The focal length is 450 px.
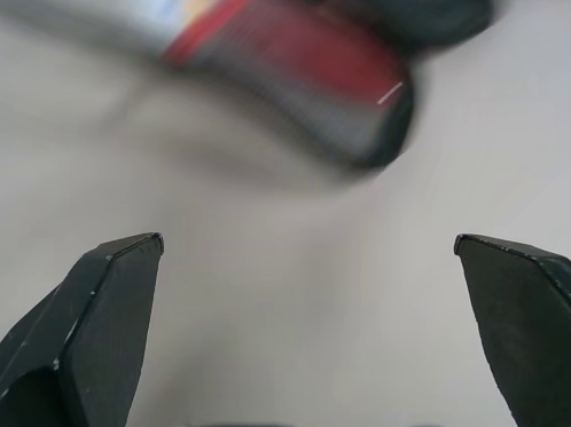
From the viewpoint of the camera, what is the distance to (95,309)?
65mm

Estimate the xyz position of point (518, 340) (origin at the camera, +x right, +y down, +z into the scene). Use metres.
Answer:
(0.041, 0.022, 0.080)

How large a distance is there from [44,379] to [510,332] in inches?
3.02

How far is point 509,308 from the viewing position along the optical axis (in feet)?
0.27

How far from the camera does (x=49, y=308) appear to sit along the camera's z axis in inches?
2.55

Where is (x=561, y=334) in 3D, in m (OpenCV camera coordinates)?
(0.042, 0.018, 0.069)

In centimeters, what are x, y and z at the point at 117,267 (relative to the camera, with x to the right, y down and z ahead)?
(-2.9, 0.9, 7.6)

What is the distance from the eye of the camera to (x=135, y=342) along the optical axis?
8.2 centimetres

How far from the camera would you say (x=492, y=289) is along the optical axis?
0.09 m

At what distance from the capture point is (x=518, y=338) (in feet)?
0.26

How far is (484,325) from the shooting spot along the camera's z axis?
93 millimetres

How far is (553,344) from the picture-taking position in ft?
0.23

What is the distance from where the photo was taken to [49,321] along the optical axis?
6.3cm
